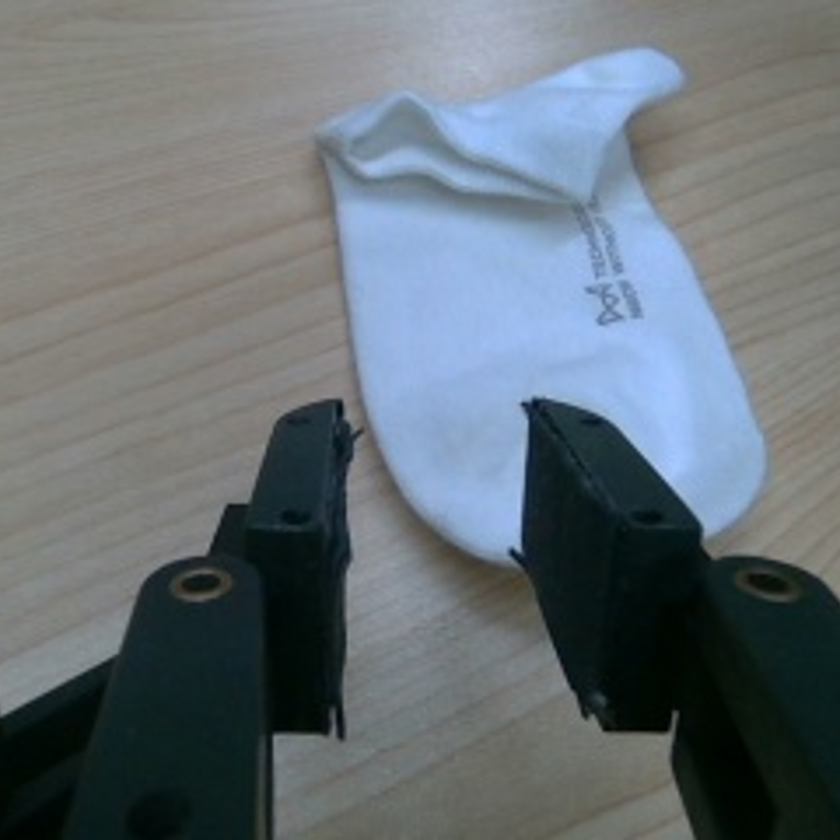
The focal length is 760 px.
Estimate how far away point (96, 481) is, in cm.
15.4
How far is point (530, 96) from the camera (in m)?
0.19
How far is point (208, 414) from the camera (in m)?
0.16
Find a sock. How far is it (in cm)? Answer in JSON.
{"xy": [523, 292], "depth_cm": 17.4}
